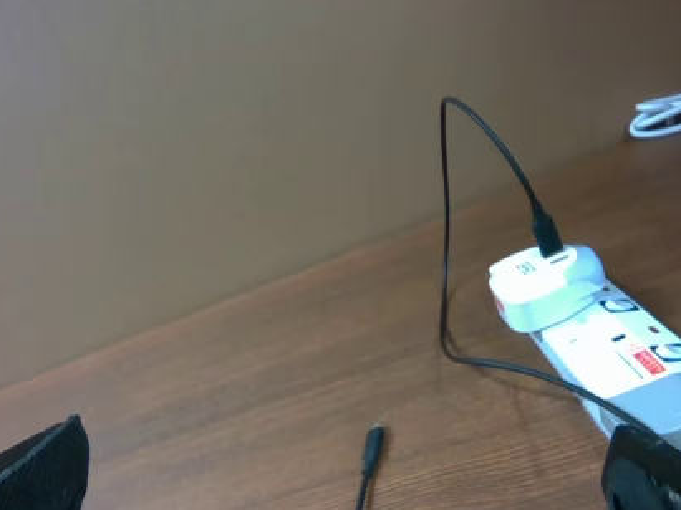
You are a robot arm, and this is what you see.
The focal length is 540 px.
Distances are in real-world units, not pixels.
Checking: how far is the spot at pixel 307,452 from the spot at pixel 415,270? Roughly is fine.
Approx. 9 inches.
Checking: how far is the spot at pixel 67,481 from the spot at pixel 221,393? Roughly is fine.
Approx. 16 inches.
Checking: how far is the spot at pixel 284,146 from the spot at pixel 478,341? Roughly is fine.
Approx. 12 inches.
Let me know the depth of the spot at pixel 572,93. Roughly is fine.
Approx. 23 inches.
